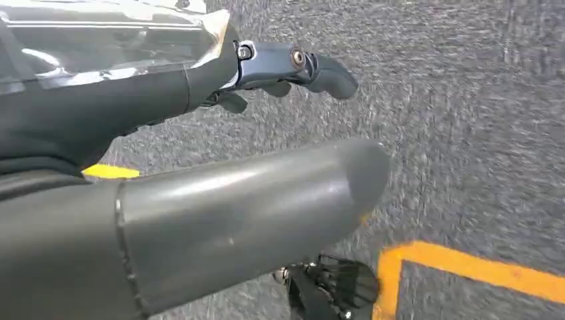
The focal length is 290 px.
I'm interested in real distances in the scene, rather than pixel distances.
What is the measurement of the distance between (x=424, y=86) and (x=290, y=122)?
284 mm

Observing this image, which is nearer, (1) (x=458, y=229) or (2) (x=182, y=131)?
(1) (x=458, y=229)

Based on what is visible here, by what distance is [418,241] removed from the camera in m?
0.542

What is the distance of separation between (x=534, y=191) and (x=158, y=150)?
2.726 ft

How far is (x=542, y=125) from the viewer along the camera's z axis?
1.625 feet

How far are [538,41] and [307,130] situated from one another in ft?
1.463

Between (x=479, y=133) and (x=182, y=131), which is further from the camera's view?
(x=182, y=131)

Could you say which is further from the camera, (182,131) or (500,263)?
(182,131)

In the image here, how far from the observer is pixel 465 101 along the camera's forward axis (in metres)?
0.542

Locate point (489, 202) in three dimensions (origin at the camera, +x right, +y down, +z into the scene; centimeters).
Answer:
(36.9, 7.2, 51.0)

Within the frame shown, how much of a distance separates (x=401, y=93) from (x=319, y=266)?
384mm

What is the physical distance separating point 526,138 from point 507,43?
0.179m

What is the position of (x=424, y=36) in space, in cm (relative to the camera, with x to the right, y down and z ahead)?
(28.9, -25.5, 58.2)

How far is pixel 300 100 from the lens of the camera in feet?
2.165

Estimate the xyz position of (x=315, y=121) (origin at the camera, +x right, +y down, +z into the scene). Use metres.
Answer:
(0.075, -0.091, 0.642)

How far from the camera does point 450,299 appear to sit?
20.18 inches

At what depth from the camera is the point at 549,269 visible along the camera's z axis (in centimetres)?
47.0

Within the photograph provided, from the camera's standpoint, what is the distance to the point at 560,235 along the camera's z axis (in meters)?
0.470

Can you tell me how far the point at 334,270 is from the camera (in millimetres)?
555

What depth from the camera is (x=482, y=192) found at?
51.5 cm

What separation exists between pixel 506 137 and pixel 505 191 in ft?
0.320
